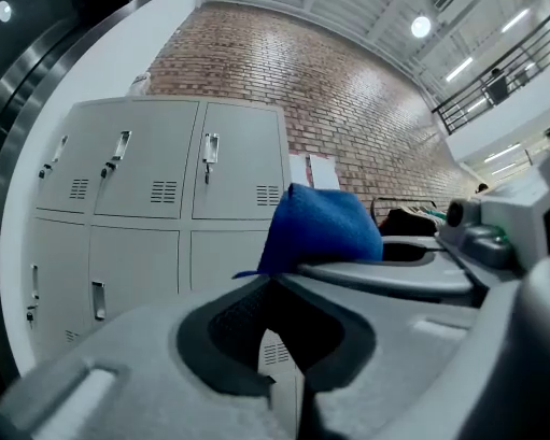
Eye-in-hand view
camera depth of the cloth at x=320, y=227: 4 inches.
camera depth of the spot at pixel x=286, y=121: 42 inches.
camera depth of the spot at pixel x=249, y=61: 43 inches.
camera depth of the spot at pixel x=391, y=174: 53 inches.
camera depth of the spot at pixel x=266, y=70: 45 inches.
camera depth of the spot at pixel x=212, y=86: 37 inches.
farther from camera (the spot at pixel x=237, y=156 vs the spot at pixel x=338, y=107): The spot at pixel x=338, y=107.
